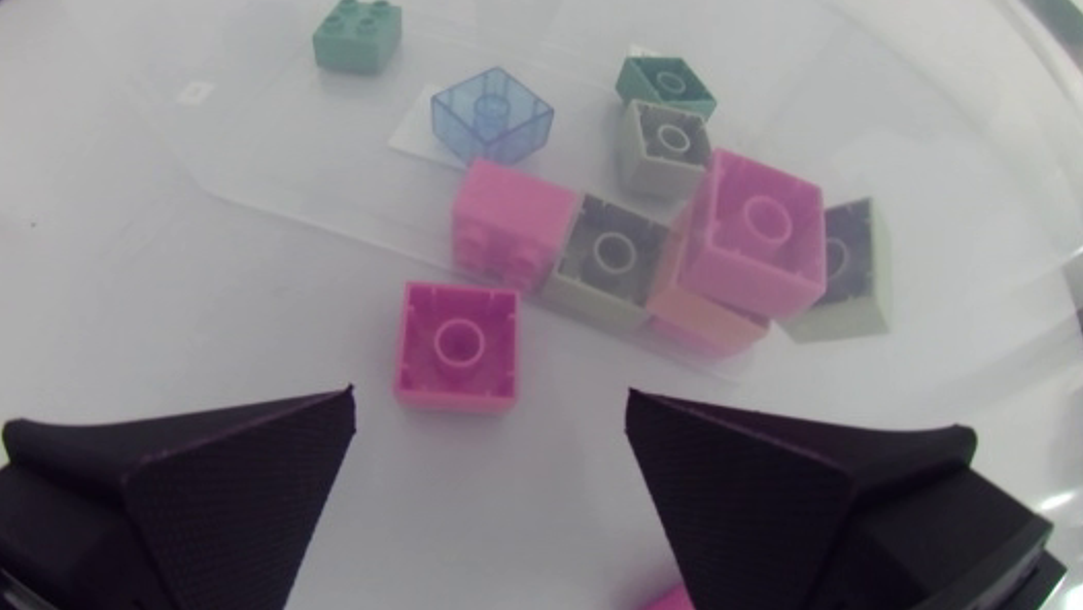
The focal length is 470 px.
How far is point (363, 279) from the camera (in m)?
0.15
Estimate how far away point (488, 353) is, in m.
0.13
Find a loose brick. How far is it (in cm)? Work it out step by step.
Pixel: (458, 345)
Edges: (454, 408), (463, 287)
Size in pixels = sqrt((463 - 454)**2 + (408 - 287)**2) = 121 px
Real size ~ 3.3 cm
Distance from the camera = focal length * real size / size in pixels = 470 * 3.3 / 121 = 12.8 cm
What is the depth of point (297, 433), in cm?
7.3
